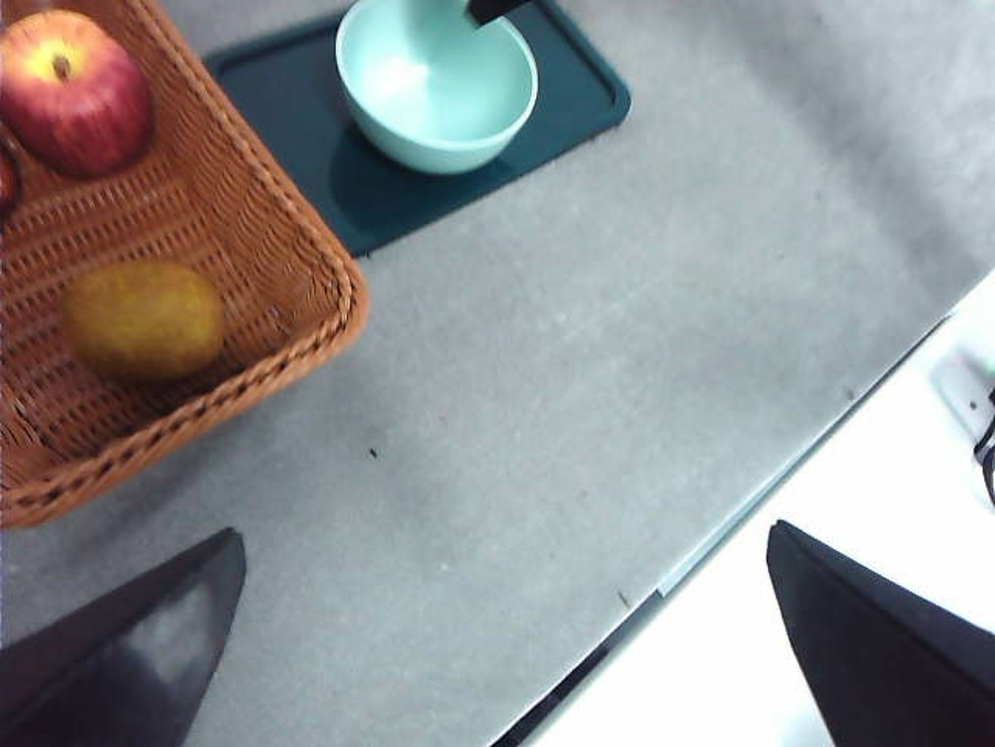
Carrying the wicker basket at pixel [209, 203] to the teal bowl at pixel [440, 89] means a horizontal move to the right in the frame.
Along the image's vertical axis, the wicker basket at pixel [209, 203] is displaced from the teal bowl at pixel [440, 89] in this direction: down.
